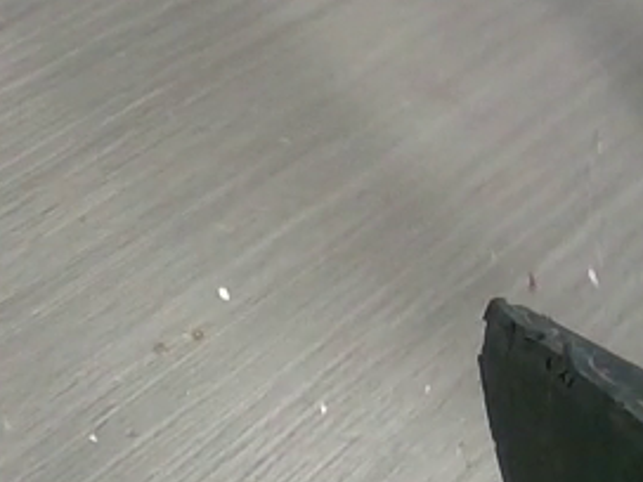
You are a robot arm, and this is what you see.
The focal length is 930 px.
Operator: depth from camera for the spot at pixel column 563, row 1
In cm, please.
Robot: about 52.4 cm
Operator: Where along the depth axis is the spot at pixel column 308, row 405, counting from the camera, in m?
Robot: about 0.382 m
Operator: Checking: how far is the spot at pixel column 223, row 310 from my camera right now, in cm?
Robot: about 38.3 cm
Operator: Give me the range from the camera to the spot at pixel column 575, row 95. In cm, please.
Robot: about 50.0 cm
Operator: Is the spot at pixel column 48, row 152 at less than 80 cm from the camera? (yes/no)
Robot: yes
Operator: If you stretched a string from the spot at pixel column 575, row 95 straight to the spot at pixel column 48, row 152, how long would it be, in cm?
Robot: about 27.7 cm
